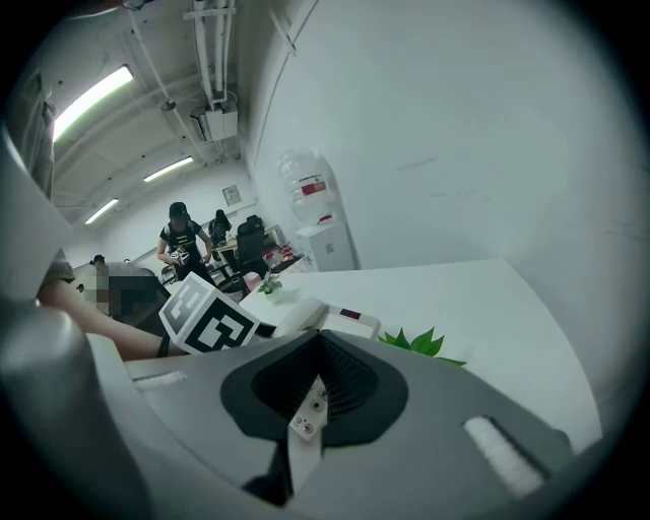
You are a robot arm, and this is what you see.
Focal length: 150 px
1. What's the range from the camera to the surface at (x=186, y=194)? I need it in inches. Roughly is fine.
About 130 in from the camera.
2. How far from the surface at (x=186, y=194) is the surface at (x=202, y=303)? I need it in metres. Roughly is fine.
That's roughly 5.25 m.
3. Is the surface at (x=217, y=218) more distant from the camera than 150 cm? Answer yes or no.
Yes
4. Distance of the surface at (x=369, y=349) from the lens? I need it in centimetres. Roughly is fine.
It's about 8 cm away.
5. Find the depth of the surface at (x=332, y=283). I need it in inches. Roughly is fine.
It's roughly 20 in from the lens.
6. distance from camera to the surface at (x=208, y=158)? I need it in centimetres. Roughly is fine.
It's roughly 305 cm from the lens.
